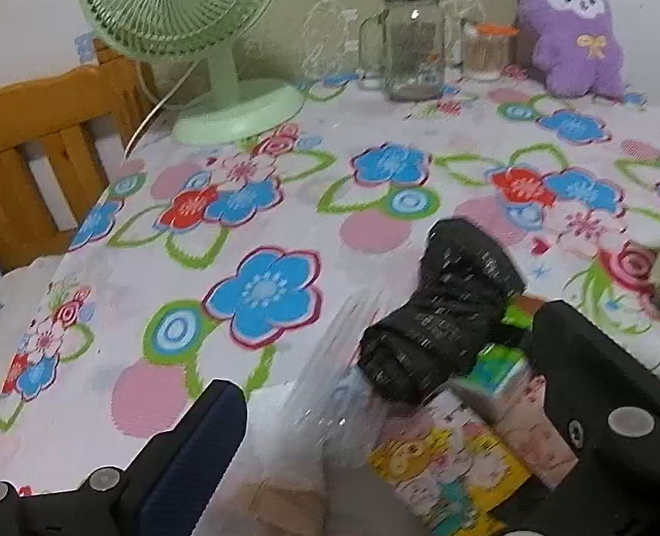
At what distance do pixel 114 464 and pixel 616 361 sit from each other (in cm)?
25.2

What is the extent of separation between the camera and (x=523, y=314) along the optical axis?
8.51 inches

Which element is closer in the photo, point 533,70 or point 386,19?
point 386,19

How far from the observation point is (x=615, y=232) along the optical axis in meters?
0.29

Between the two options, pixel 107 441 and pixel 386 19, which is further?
pixel 386 19

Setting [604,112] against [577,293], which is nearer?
[577,293]

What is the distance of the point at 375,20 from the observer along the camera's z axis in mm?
568

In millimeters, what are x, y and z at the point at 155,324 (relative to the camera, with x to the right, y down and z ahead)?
(-123, 39, 297)

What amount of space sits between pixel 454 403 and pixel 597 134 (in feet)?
1.26

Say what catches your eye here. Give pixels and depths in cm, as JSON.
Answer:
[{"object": "beige cloth", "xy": [289, 524], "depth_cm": 17.0}, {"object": "small packets", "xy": [462, 468], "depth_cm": 16.7}]

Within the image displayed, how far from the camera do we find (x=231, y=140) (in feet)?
1.63

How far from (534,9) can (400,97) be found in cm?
22.8

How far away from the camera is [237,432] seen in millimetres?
113

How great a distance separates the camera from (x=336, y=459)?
19.1 centimetres

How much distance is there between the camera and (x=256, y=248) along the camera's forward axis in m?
0.34

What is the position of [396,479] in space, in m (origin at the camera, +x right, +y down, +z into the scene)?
(0.024, 0.089, 0.173)

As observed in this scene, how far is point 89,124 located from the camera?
2.119ft

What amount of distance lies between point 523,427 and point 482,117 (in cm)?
37.6
